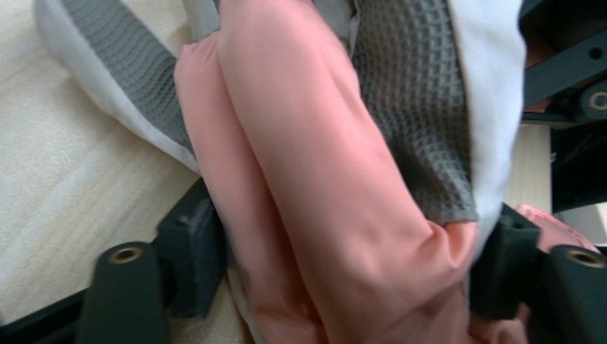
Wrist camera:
Seen from the camera, the point at (427, 13) lies at a depth of 2.2 in.
Of the point at (188, 258) and the point at (168, 195), the camera is closer to the point at (188, 258).
The camera is separated from the point at (435, 164) by 2.5 in.
